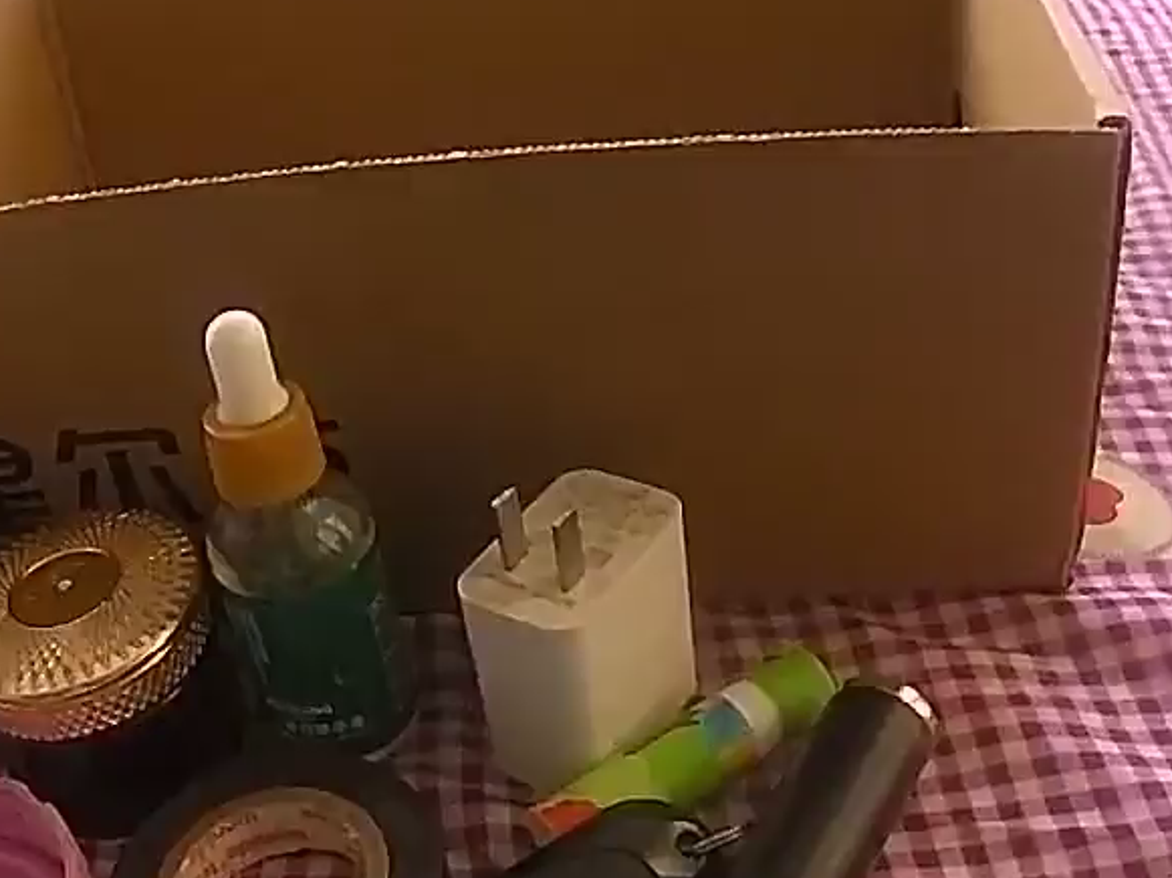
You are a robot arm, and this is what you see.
(1) If a cursor that belongs on the white charger at (571, 600) sat on the dropper bottle at (293, 537) instead, which way would it be off, left or right?
Solution: Left
(2) In a mirrored copy of the camera image, which side of the dropper bottle at (293, 537) would the white charger at (571, 600) appear on: left or right?
Solution: Left
